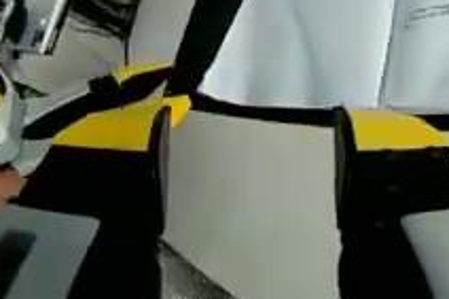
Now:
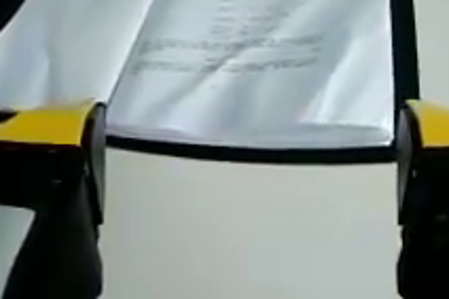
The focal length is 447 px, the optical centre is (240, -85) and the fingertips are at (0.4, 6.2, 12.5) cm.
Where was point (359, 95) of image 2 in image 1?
out of view
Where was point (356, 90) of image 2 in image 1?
out of view
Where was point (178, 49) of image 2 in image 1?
out of view
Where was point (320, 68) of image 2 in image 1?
out of view
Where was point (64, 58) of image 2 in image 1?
[318, 24]
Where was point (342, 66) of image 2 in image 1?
out of view
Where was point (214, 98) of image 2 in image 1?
out of view
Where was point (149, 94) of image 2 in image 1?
[435, 54]
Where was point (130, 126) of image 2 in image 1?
[422, 104]
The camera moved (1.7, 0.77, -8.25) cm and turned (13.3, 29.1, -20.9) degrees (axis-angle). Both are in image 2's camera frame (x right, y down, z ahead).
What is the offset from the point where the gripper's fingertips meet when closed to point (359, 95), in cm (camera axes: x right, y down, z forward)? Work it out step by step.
Match in image 1: out of view, so can't triangulate
Depth ~ 22.2 cm
Right of the camera ~ 6.4 cm
Down from the camera ~ 9.7 cm
Offset = (right, down, depth) - fingertips = (6.4, 9.7, 22.2) - (0.4, 6.2, 12.5) = (6.0, 3.5, 9.7) cm
Is that point where the fingertips would close? no
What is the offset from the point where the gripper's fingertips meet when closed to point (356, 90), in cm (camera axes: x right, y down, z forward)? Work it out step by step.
Match in image 1: out of view, so can't triangulate
Depth ~ 22.5 cm
Right of the camera ~ 6.3 cm
Down from the camera ~ 9.5 cm
Offset = (right, down, depth) - fingertips = (6.3, 9.5, 22.5) - (0.4, 6.2, 12.5) = (5.9, 3.3, 10.0) cm
Is that point where the fingertips would close? no
